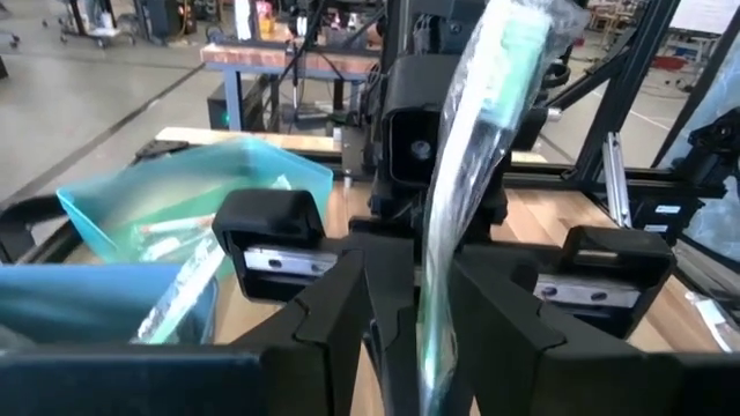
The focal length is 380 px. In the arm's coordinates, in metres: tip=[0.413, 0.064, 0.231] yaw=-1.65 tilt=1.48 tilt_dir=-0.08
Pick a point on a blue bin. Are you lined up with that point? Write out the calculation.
Blue bin: at (67, 304)
Spot straight below the gripper: (399, 343)
Error right in the image ≈ -0.248 m
Error up in the image ≈ 0.144 m
Image right, in the arm's axes = (cos(yaw), sin(yaw)) = (cos(-1.65), sin(-1.65)) = (-0.079, -0.997)
Image up, in the arm's axes = (-sin(yaw), cos(yaw)) = (0.997, -0.079)
Move = error right × image right + error up × image up = -0.248 × (-0.079, -0.997) + 0.144 × (0.997, -0.079) = (0.163, 0.236) m
Goal = tip + move = (0.413, 0.064) + (0.163, 0.236) = (0.576, 0.300) m
Length of the move = √(0.163² + 0.236²) = 0.287 m
Lined up (within 0.02 m)? 0.287 ≥ 0.02, so no
